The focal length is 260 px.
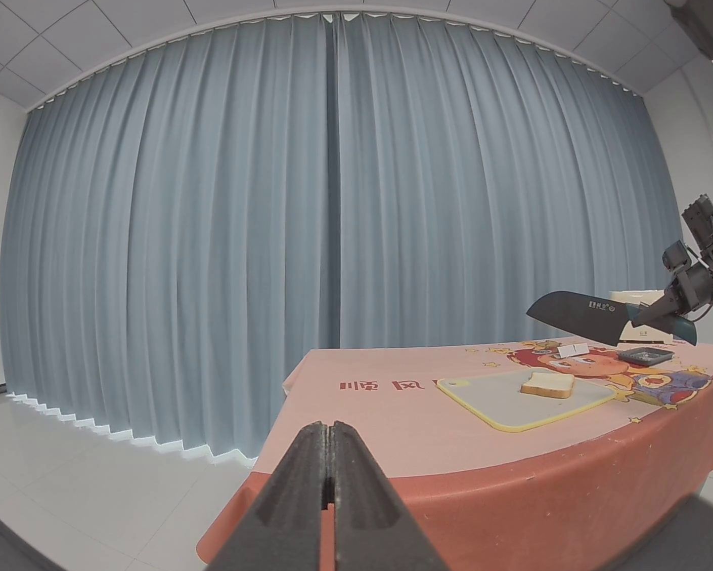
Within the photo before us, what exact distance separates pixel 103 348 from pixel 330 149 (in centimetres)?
174.0

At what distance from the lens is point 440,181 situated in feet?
4.20

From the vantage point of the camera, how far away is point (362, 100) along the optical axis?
1.25 m

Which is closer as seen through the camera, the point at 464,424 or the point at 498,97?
the point at 464,424

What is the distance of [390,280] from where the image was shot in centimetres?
125.1

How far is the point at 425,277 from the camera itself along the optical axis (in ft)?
4.12

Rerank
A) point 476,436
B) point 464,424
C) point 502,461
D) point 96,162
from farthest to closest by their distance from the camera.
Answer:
point 96,162 > point 464,424 > point 476,436 > point 502,461

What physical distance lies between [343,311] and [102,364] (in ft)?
4.94

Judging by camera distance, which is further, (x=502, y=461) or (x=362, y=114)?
(x=362, y=114)

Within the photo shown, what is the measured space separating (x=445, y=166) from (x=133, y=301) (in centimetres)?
184.0

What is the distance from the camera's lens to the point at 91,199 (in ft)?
3.55

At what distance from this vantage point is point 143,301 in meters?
1.15

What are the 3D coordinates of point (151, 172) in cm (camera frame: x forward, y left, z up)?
(113.6, 113.5, 65.4)

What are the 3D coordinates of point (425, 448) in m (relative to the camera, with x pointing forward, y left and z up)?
(0.246, -0.076, -0.169)

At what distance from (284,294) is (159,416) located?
3.509 feet

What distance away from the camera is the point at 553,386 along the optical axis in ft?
1.12

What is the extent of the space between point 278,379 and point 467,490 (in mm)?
1156

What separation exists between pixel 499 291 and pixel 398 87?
123.6cm

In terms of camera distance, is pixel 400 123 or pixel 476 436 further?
pixel 400 123

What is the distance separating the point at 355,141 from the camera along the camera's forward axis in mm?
1229

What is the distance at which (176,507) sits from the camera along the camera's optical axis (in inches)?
29.15

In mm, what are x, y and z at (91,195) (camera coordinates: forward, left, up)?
(1081, 1625, 588)

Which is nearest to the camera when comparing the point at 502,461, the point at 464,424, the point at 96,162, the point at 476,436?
the point at 502,461
